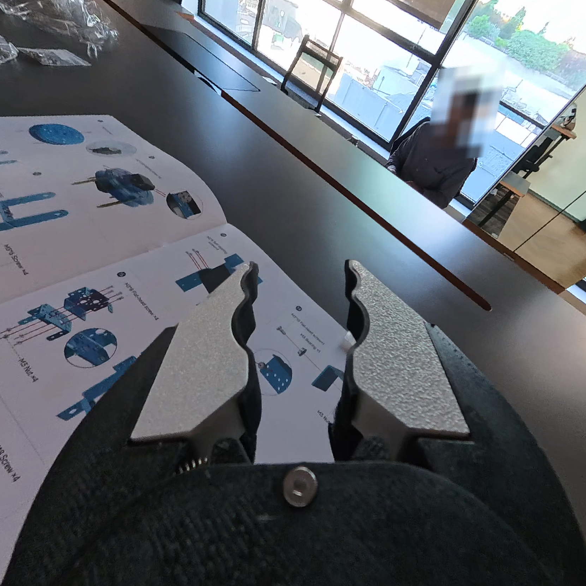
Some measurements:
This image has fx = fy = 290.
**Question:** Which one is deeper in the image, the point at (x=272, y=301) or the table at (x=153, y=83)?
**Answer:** the table at (x=153, y=83)

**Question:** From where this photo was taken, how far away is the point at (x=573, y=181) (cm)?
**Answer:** 192.4 cm

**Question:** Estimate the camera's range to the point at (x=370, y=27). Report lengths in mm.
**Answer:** 2912 mm

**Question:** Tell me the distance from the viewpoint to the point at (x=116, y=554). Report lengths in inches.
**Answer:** 1.8 in

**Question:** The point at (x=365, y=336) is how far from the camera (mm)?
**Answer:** 87 mm

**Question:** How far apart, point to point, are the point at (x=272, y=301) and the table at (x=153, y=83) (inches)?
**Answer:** 15.8 in

